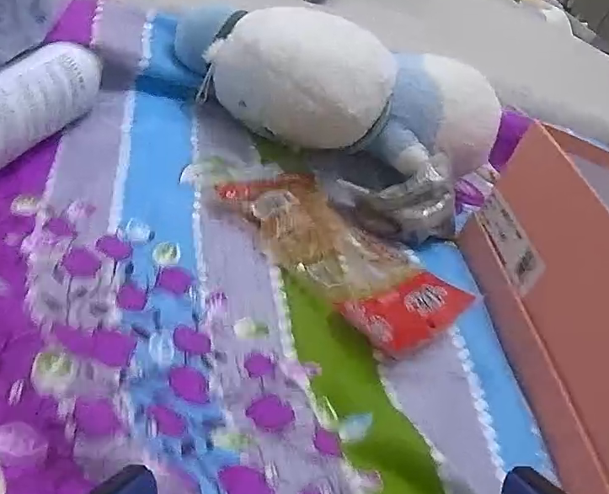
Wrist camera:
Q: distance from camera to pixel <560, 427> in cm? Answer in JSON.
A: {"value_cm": 32.5}
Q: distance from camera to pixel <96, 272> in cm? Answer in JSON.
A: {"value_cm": 32.1}
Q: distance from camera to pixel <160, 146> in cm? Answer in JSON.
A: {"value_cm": 43.0}
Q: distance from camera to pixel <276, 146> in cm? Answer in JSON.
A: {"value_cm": 48.3}
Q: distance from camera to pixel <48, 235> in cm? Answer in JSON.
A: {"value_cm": 32.7}
